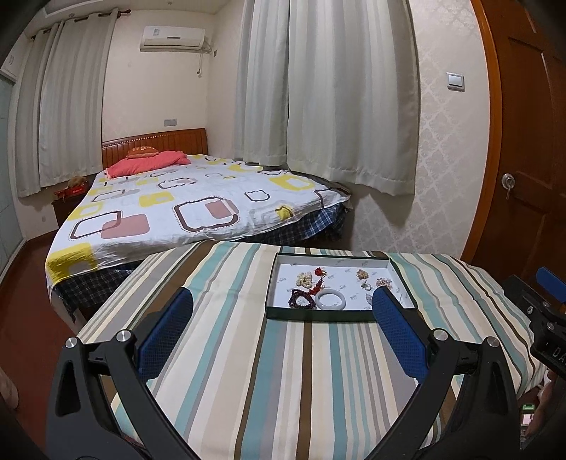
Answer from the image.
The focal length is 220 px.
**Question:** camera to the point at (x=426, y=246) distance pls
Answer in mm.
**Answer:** Around 935 mm.

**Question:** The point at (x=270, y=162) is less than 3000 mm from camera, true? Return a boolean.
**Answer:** True

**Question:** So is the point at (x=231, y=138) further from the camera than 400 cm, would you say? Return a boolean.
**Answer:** False

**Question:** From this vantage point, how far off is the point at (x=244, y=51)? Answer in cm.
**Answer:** Around 141.6 cm.

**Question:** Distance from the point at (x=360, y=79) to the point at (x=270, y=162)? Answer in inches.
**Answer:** Around 33.4 in.

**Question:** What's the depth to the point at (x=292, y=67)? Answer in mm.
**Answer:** Around 1116 mm.

